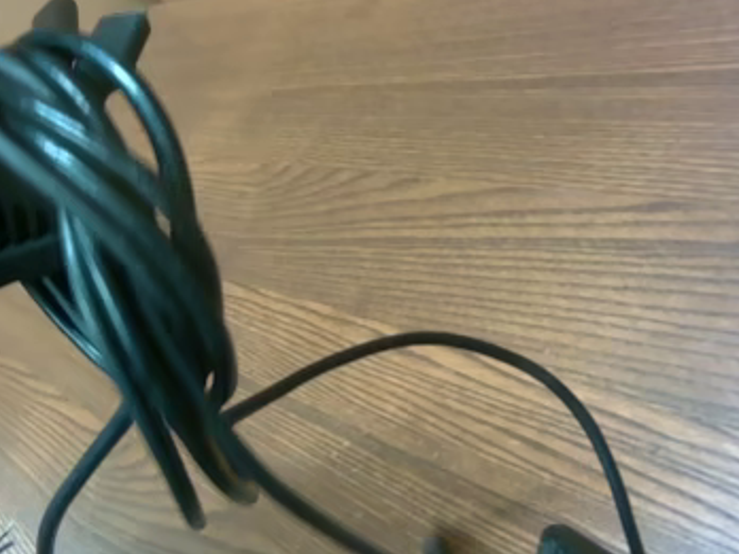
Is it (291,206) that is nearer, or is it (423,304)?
(423,304)

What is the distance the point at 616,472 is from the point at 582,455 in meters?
0.019

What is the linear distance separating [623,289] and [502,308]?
2.74 inches

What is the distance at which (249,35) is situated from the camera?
2.618ft

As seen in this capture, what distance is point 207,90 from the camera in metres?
0.786

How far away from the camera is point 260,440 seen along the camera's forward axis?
489 mm

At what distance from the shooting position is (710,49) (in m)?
0.466

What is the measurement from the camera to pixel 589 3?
1.769 feet

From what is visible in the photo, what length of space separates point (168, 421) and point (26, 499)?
58.3 centimetres

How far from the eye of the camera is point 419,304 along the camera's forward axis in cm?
47.8

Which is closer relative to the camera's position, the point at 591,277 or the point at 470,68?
the point at 591,277

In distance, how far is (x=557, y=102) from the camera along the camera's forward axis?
1.662ft

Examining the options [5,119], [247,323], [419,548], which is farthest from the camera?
[247,323]

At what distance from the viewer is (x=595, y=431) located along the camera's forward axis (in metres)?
0.378

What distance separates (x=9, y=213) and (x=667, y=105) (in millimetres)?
417

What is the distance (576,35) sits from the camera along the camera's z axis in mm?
530

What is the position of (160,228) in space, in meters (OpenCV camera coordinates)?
(-0.034, -0.008, 0.110)

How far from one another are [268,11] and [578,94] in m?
0.434

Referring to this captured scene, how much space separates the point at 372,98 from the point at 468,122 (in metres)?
0.112

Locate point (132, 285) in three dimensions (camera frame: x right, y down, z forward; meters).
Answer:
(-0.039, 0.001, 0.108)

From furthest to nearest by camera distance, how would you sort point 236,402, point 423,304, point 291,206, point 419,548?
1. point 291,206
2. point 236,402
3. point 423,304
4. point 419,548

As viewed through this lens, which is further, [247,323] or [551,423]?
[247,323]

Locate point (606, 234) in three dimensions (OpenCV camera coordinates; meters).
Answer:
(0.138, -0.025, 0.436)
